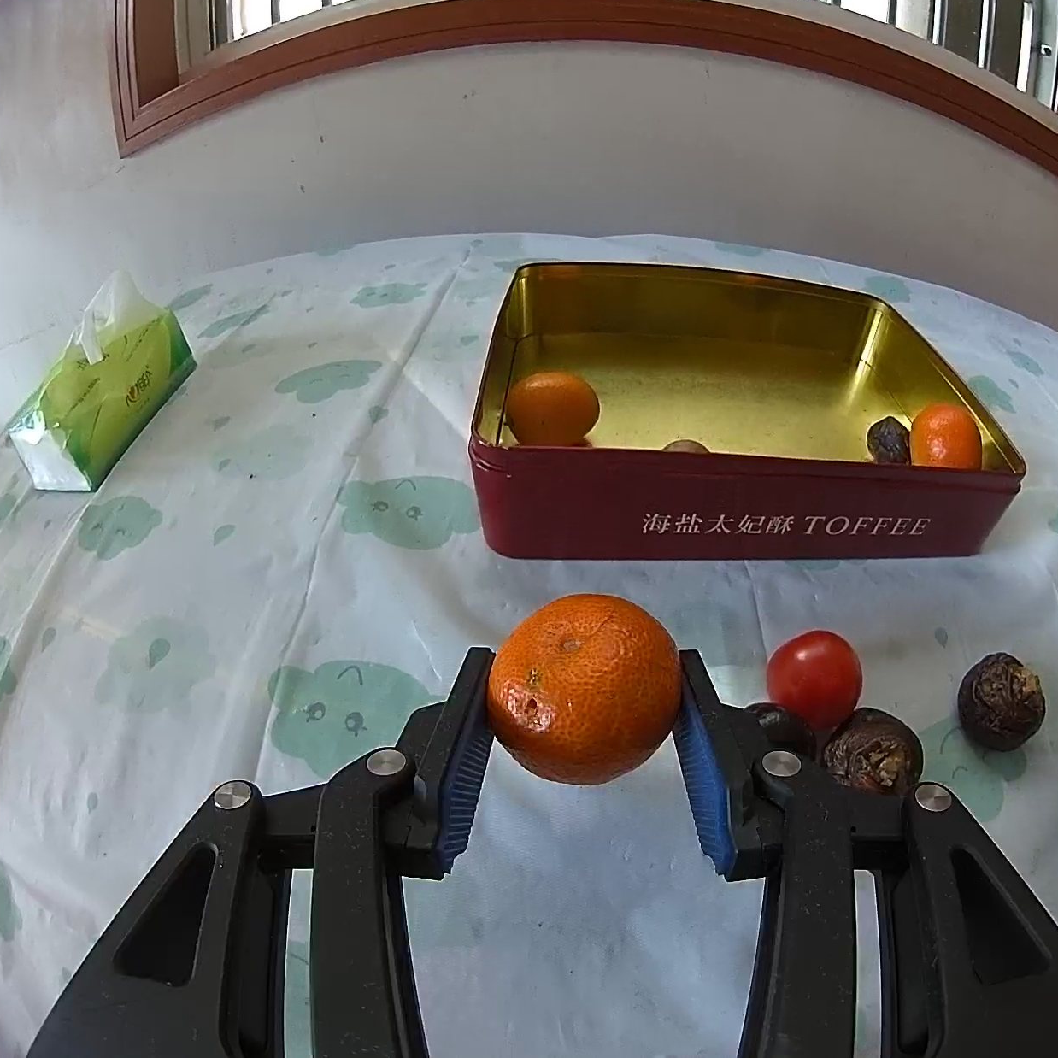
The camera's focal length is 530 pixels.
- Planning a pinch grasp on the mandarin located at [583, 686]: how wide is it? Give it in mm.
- 41 millimeters
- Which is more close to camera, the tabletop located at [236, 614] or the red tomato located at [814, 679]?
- the red tomato
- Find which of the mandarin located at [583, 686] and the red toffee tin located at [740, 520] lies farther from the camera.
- the red toffee tin
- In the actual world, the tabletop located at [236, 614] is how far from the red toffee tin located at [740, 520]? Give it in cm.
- 19.6 centimeters
